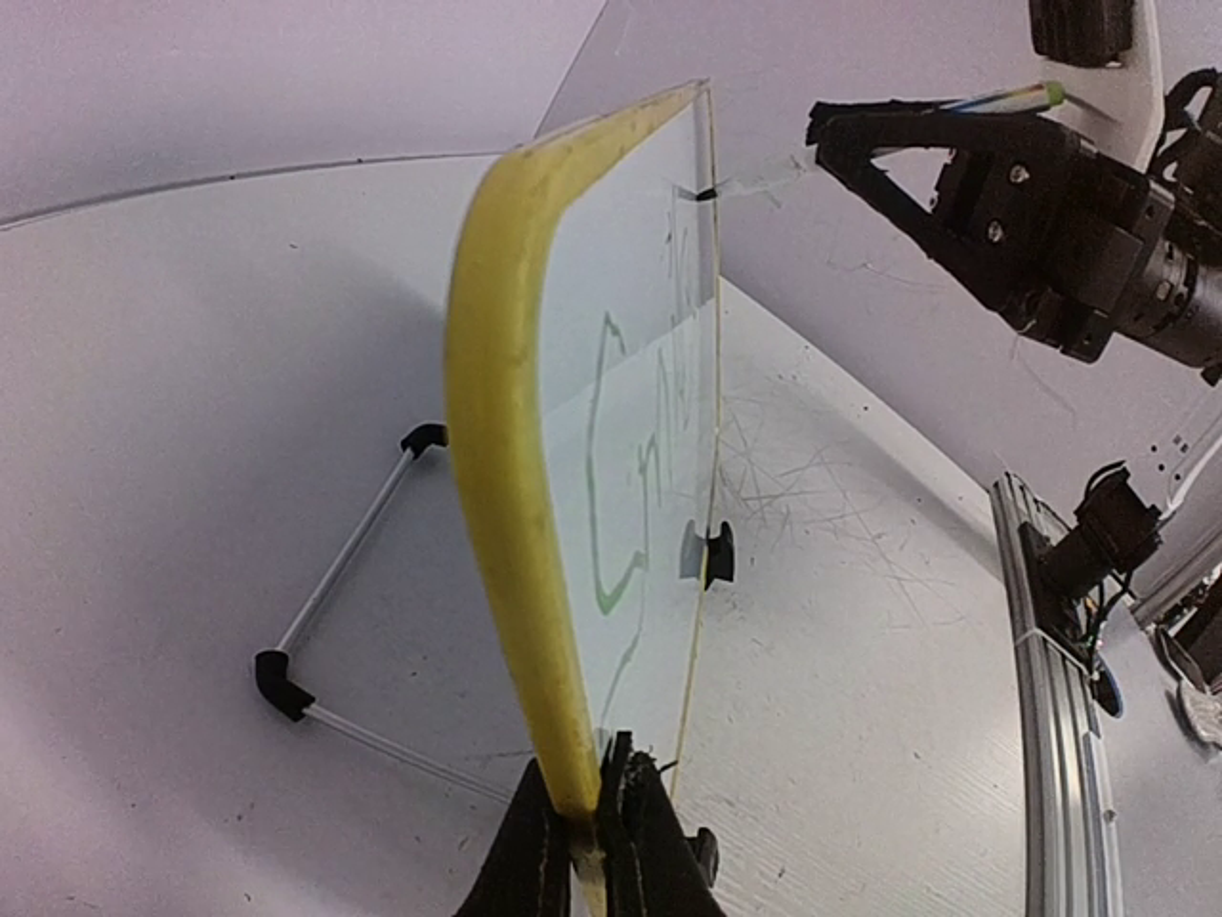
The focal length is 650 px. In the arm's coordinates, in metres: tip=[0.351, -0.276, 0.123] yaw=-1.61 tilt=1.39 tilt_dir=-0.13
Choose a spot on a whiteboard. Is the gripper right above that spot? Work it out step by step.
Whiteboard: at (501, 478)
Where the gripper would land: (421, 905)
Gap right in the picture ≈ -0.034 m, after correcting for the viewing angle (in raw pixels, the point is right of the landing spot)
Gap up in the picture ≈ -0.003 m
Picture right, in the arm's axes = (cos(yaw), sin(yaw)) = (cos(-1.61), sin(-1.61)) = (-0.039, -0.999)
Picture up, in the arm's axes = (-sin(yaw), cos(yaw)) = (0.999, -0.039)
Move = gap right × picture right + gap up × picture up = -0.034 × (-0.039, -0.999) + (-0.003) × (0.999, -0.039) = (-0.002, 0.034) m
Target = tip + move = (0.351, -0.276) + (-0.002, 0.034) = (0.349, -0.242) m
Distance to move = √((-0.002)² + 0.034²) = 0.034 m
Lined up (within 0.02 m)? 0.034 ≥ 0.02, so no
